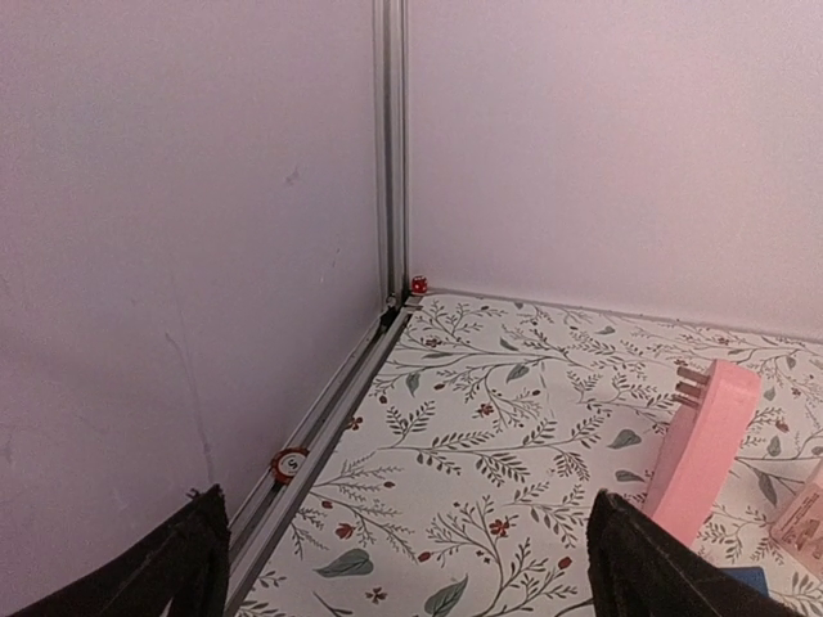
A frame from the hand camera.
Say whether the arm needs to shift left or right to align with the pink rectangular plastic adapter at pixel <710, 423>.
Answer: Confirmed: right.
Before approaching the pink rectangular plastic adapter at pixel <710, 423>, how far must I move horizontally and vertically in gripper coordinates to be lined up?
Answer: Shift 16.1 cm to the right and 5.3 cm down.
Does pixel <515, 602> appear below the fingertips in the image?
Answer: Yes.
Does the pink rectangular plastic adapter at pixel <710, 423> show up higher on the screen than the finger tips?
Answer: Yes.
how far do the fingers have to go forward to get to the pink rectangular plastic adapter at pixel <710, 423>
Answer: 8.1 cm ahead.
